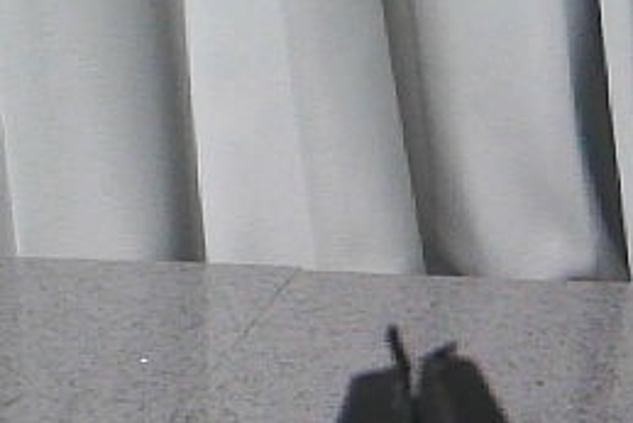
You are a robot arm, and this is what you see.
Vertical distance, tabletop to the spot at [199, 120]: 3.2 inches
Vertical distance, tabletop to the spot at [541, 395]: 0.0 inches
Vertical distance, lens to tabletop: 8.7 inches
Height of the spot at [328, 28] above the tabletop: 5.4 inches
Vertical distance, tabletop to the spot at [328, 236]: 0.7 inches
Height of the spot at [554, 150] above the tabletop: 2.5 inches
